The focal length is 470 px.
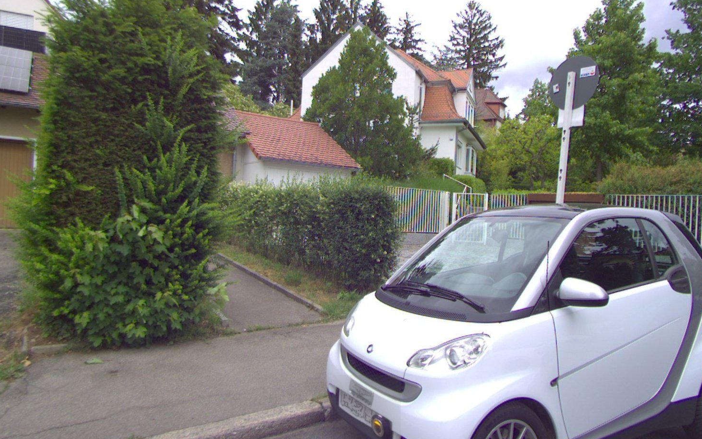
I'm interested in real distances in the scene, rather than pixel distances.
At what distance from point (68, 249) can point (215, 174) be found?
1.55m

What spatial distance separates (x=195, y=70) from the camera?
4777mm

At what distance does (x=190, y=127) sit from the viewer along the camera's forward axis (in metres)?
4.84

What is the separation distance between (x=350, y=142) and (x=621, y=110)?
10.4 meters

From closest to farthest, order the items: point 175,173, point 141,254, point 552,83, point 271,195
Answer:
1. point 141,254
2. point 175,173
3. point 552,83
4. point 271,195

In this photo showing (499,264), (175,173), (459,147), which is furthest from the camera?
(459,147)

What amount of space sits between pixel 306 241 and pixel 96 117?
4402 millimetres

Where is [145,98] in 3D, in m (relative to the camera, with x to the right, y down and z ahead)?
(-1.99, -1.12, 4.44)

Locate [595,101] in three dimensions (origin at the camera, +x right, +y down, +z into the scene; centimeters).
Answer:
(898, -419, 1771)

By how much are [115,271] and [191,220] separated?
866mm

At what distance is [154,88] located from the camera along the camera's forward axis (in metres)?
4.55

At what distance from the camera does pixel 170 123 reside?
183 inches

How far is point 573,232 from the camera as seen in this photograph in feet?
9.33

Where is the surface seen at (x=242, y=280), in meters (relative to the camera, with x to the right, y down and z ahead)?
(-1.71, 0.92, 7.34)

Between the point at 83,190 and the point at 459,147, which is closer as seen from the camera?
the point at 83,190

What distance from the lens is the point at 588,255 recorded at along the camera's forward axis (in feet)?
11.8

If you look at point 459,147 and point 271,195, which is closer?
point 271,195

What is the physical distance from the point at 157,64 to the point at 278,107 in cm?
3080

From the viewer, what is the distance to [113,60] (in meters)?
4.31

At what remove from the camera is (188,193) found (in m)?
4.83

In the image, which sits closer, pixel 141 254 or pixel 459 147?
pixel 141 254

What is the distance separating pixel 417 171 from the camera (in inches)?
802

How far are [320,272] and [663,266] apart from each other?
5.42 metres
